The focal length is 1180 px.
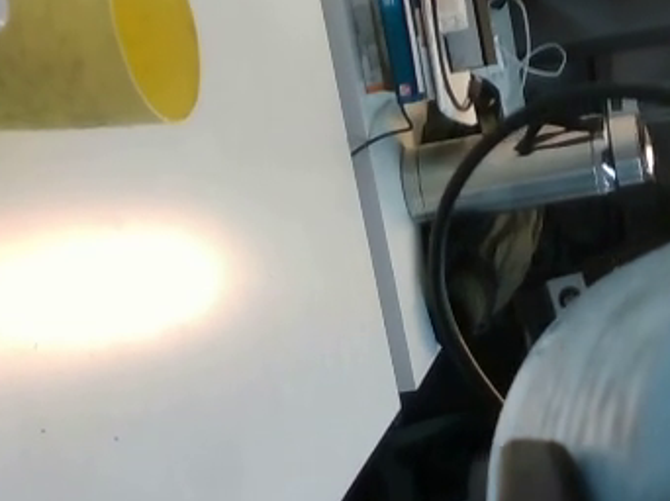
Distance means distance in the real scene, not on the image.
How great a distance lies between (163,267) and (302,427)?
21.7cm

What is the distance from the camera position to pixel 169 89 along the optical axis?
1.657 feet

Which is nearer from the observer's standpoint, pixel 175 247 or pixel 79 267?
pixel 79 267

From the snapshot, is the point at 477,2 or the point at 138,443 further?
the point at 477,2

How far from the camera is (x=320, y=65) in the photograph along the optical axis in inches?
40.07

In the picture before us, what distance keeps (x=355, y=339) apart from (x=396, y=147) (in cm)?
33.7

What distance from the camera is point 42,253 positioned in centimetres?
53.0

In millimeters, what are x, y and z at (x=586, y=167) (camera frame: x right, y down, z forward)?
(262, -87, 1217)

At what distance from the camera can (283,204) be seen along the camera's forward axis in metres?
0.855

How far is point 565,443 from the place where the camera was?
4.86 inches

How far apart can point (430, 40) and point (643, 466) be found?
3.706 ft

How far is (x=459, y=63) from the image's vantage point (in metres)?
1.300

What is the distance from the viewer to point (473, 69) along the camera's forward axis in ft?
4.346

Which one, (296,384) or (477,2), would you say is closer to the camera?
(296,384)

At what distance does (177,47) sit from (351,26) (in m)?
0.668

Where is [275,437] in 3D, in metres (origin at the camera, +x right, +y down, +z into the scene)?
(-0.038, 0.120, 0.764)

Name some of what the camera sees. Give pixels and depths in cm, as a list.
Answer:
- yellow cup (71, 32): 44.7 cm

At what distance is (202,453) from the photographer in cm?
65.2
